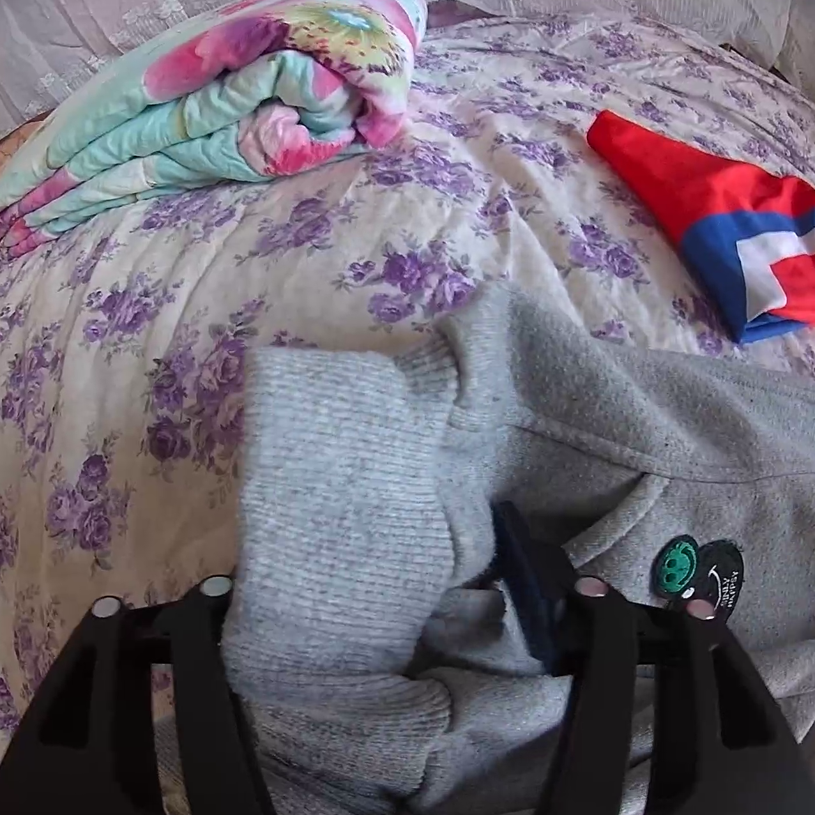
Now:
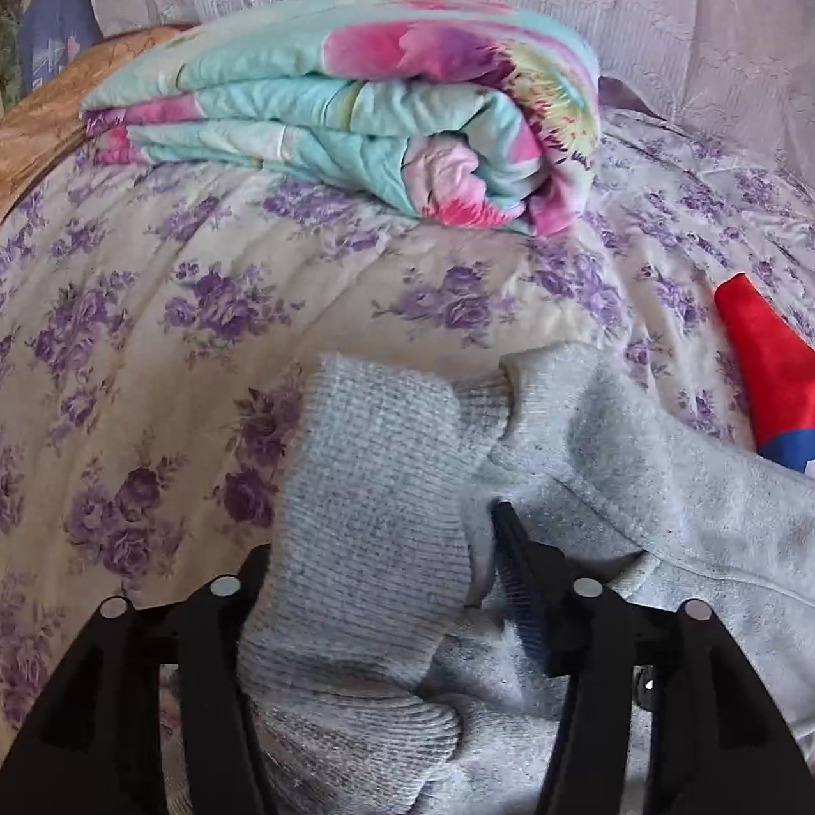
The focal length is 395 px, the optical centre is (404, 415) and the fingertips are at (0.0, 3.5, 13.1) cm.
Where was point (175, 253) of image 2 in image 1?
[83, 291]
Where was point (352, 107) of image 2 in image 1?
[184, 119]
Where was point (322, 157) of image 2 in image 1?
[177, 169]
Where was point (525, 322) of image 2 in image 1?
[365, 215]
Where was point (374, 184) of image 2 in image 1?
[221, 169]
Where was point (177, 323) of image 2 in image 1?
[94, 338]
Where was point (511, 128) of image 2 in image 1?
[306, 73]
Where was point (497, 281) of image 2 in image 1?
[336, 196]
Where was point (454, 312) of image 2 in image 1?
[300, 234]
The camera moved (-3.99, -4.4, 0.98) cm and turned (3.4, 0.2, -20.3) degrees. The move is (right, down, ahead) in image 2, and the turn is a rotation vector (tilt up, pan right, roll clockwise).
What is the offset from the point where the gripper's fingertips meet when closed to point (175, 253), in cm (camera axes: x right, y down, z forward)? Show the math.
Same point in image 1: (83, 291)
Lens distortion: too large to triangulate
Estimated depth ~ 16.9 cm
Right of the camera ~ -12.0 cm
Down from the camera ~ -8.5 cm
Offset = (right, down, depth) - fingertips = (-12.0, -8.5, 16.9) - (0.0, 3.5, 13.1) = (-12.0, -12.0, 3.8) cm
If I closed now, would that point be between the fingertips? no
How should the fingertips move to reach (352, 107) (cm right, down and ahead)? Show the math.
Same point in image 1: (184, 119)
Lens distortion: too large to triangulate
Estimated depth ~ 17.1 cm
Right of the camera ~ -2.9 cm
Down from the camera ~ -17.4 cm
Offset = (right, down, depth) - fingertips = (-2.9, -17.4, 17.1) - (0.0, 3.5, 13.1) = (-2.9, -20.9, 4.0) cm
If I closed now, would that point be between the fingertips? no
